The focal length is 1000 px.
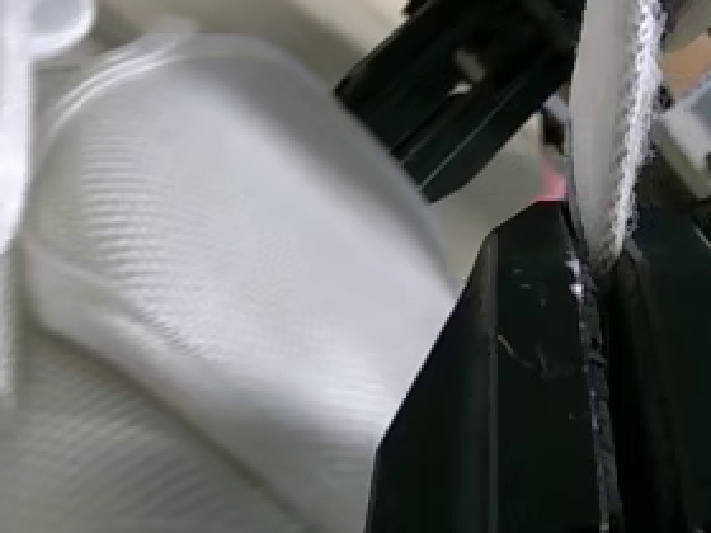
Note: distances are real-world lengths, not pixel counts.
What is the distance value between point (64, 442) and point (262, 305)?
0.029 meters

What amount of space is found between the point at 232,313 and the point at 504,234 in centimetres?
4.7

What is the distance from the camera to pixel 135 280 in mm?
115

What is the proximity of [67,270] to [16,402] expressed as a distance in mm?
15

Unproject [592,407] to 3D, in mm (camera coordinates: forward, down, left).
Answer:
(62, 9, -15)

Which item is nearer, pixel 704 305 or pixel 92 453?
pixel 704 305

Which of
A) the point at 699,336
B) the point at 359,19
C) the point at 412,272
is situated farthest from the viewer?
the point at 359,19

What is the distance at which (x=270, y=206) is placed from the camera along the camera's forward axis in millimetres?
142

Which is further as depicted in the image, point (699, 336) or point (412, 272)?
point (412, 272)

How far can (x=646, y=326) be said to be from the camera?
0.068 metres

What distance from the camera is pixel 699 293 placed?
0.229 feet

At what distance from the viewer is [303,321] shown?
128mm

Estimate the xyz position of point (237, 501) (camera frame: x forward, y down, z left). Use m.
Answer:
(0.106, 0.024, 0.012)

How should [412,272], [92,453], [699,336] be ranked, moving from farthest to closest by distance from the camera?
[412,272] > [92,453] > [699,336]

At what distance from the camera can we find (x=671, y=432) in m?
0.061

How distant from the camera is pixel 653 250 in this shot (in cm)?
7.5

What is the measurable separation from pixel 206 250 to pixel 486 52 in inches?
3.95

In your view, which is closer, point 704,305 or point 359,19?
point 704,305

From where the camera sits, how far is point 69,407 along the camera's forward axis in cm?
10.8

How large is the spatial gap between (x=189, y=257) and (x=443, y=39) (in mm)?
99

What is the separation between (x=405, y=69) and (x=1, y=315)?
0.361ft

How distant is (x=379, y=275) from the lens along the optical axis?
0.494ft

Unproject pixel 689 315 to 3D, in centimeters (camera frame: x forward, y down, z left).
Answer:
(6.8, 0.4, -2.3)
